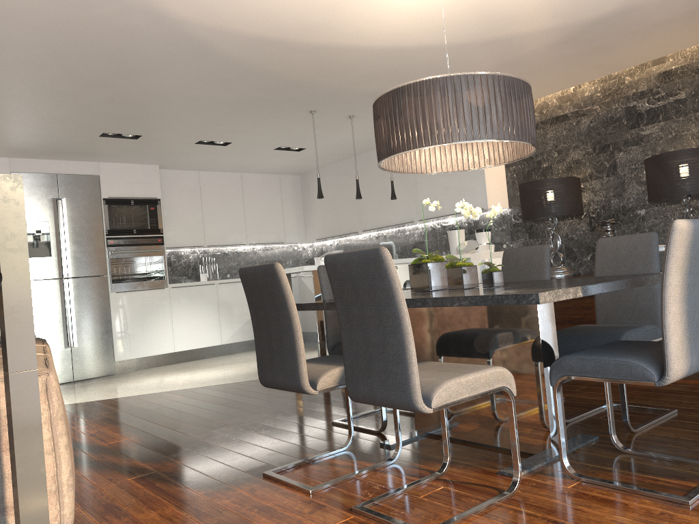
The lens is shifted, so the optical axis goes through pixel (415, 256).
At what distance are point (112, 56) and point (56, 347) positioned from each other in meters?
3.99

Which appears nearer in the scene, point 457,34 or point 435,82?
point 435,82

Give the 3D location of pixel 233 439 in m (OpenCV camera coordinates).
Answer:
(-1.05, 1.06, 3.48)

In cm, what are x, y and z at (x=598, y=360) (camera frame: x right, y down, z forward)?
(68, 39, 224)

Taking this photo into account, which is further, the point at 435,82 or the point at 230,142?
the point at 230,142

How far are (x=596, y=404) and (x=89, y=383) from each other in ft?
18.0

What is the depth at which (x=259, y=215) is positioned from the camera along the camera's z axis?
867cm

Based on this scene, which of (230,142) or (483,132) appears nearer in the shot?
(483,132)

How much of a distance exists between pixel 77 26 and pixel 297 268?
7.49ft

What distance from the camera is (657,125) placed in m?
5.39

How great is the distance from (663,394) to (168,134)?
16.9 feet

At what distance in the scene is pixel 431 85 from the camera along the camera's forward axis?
8.68 feet

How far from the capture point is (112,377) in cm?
674

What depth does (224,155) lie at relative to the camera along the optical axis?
290 inches

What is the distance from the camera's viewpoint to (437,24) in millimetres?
4019

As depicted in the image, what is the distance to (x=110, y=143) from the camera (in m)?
6.28

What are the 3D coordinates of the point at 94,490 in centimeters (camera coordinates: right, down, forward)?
(-149, 109, 278)

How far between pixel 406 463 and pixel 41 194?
5881 millimetres

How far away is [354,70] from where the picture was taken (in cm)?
476

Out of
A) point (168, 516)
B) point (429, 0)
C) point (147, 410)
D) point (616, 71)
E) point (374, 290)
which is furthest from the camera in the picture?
point (616, 71)

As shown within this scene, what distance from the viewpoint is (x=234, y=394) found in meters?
4.95

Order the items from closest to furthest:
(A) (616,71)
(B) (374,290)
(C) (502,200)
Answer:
1. (B) (374,290)
2. (A) (616,71)
3. (C) (502,200)

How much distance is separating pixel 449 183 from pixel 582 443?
175 inches
